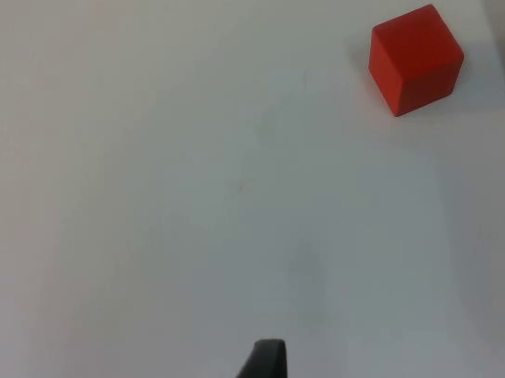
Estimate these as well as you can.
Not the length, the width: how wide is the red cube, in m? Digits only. 0.064
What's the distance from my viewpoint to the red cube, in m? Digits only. 0.392
